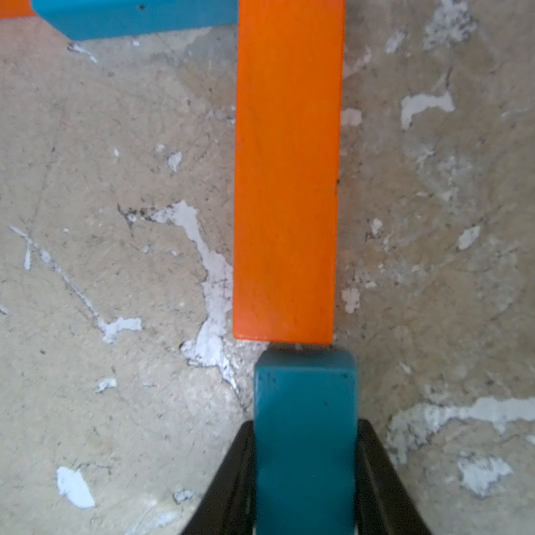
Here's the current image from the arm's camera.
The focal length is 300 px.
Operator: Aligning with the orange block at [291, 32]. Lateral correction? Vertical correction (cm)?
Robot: The sideways and vertical offset from the gripper's axis to the orange block at [291, 32] is 0.4 cm left and 10.4 cm up.
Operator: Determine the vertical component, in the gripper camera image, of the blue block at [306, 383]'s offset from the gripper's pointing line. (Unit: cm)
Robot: The up/down move of the end effector in its own frame that lines it up with the blue block at [306, 383] is 2.4 cm up.
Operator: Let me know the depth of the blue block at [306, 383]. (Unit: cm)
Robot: Seen from the camera, the blue block at [306, 383] lies at a depth of 8.3 cm.
